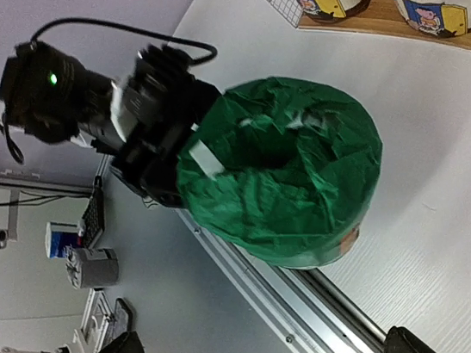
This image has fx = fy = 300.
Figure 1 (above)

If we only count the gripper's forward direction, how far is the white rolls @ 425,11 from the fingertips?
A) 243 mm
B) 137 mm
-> A) 243 mm
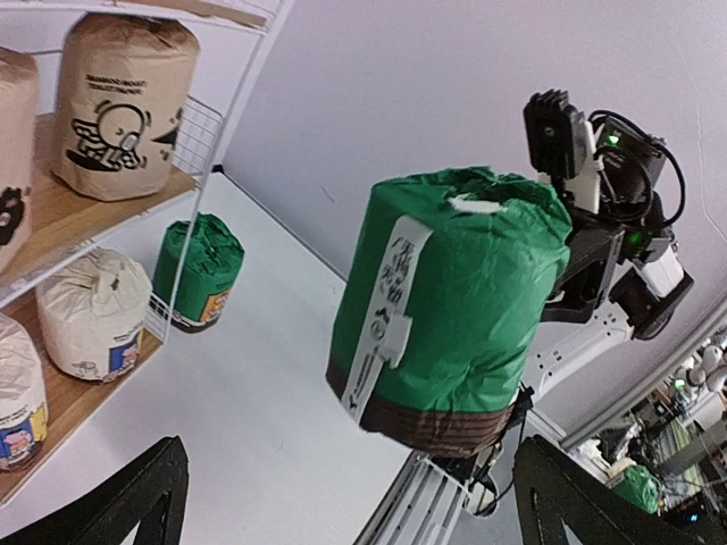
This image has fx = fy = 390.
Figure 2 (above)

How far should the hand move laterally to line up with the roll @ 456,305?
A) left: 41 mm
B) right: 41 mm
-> B) right: 41 mm
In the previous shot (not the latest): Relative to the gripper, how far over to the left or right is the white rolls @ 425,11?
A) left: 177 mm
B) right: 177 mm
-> B) right: 177 mm
